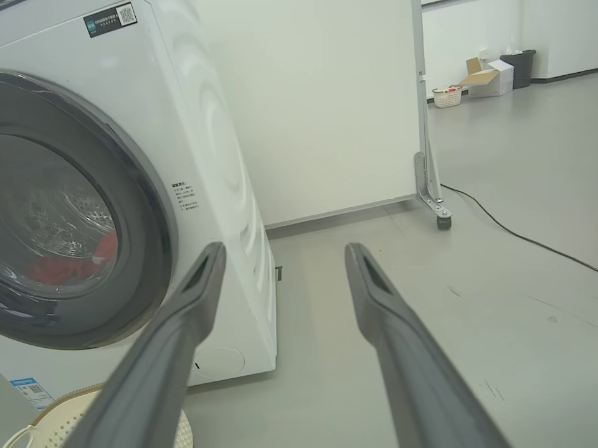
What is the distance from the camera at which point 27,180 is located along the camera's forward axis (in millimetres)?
454

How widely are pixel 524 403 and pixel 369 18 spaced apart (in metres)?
0.938

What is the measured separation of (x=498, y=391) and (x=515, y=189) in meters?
0.839

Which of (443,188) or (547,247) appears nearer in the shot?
(547,247)

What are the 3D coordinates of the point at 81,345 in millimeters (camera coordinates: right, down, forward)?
(-373, 207, 473)

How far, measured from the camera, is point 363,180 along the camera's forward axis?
1059 mm

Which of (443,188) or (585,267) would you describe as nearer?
(585,267)

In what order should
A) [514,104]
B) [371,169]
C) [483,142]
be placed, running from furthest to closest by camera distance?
[514,104]
[483,142]
[371,169]

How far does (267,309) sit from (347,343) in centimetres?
19.2

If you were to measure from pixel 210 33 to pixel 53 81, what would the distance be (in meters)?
0.591

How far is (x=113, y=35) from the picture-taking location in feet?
1.170

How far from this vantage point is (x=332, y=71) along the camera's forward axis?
912mm

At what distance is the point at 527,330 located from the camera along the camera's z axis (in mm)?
599

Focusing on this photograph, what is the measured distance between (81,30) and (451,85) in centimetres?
288.8

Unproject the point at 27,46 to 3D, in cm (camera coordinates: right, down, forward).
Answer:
(-33.3, -22.0, 34.7)

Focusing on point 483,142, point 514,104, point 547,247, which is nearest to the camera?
point 547,247

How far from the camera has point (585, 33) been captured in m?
2.183

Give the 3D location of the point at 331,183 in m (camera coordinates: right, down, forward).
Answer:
(0.104, -0.137, 1.053)

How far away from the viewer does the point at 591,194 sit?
0.977 metres

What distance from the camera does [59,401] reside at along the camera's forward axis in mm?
481

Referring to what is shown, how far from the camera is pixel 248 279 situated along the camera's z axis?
541mm

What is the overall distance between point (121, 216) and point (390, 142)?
2.774 feet

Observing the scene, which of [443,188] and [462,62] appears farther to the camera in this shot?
[462,62]
